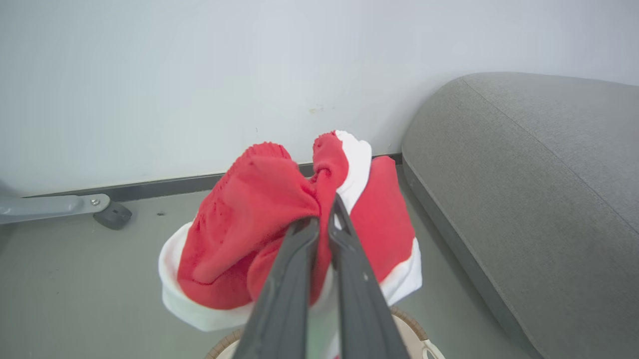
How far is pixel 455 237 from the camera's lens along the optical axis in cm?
49.7

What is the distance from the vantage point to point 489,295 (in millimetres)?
440

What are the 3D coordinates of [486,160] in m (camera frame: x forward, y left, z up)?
(0.420, -0.291, 0.053)

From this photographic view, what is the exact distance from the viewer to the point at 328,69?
0.451 m

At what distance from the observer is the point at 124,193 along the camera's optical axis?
517 millimetres

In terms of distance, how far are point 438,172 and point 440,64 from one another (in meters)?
0.232

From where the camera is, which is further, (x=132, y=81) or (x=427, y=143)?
(x=427, y=143)

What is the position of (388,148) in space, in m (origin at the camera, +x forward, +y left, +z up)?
(0.682, -0.190, 0.119)

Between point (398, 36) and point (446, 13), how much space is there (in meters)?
0.096

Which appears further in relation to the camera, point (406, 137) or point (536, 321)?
point (406, 137)

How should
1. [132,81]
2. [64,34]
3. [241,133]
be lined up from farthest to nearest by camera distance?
[241,133]
[132,81]
[64,34]

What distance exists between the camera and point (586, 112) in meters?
0.388

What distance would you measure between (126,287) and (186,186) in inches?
9.16

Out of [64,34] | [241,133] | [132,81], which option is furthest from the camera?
[241,133]

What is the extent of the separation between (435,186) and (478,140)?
129 mm

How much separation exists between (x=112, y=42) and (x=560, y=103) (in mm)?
716

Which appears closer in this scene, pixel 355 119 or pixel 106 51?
pixel 106 51

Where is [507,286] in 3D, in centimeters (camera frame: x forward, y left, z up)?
(39.9, -31.7, -16.3)

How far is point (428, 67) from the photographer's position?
1.672 feet

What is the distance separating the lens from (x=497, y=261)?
41.2 cm

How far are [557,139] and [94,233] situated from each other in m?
0.850

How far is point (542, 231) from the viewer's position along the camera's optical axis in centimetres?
34.6

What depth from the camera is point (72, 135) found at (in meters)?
0.397
